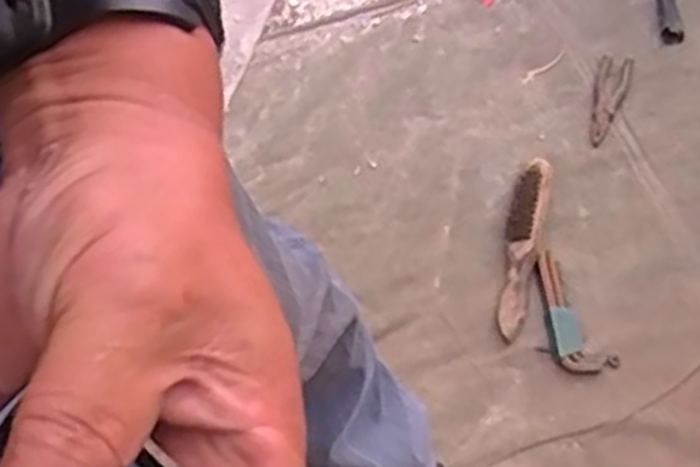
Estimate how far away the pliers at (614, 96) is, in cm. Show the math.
Edges: (613, 57), (597, 148)
Actual span parallel to the image plane ≈ 13.2 cm
Span in pixels = √((613 - 597)² + (148 - 57)²) = 92 px
Focal length ≈ 950 px
Distance = focal length · actual span / span in pixels = 950 · 13.2 / 92 = 136.3 cm
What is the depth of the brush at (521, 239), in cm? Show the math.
Edges: (536, 157), (503, 342)
Actual span parallel to the image plane ≈ 23.8 cm
Span in pixels = √((536 - 503)² + (342 - 157)²) = 188 px
Distance = focal length · actual span / span in pixels = 950 · 23.8 / 188 = 120.3 cm
